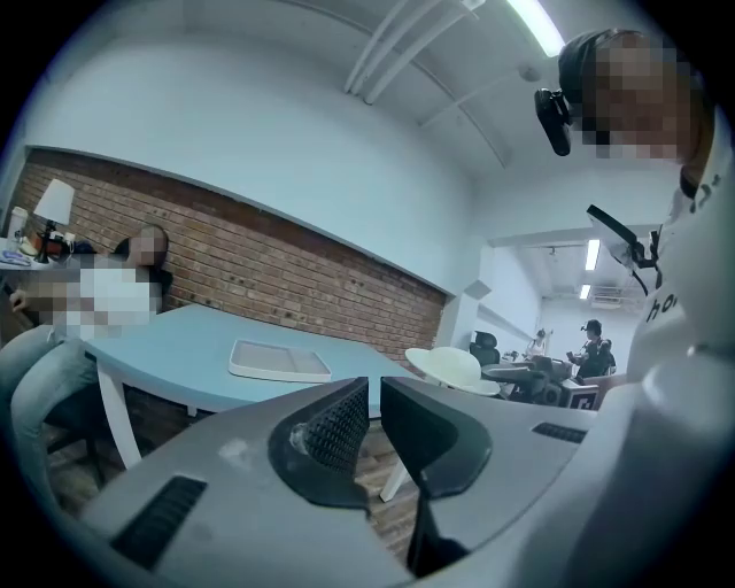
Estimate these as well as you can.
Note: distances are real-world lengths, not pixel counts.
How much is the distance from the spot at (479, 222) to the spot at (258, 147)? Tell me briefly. Just about 231.0 cm.
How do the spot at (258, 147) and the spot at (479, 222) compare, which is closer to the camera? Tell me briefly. Looks like the spot at (258, 147).
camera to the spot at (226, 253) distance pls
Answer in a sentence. It's 87.0 cm away.
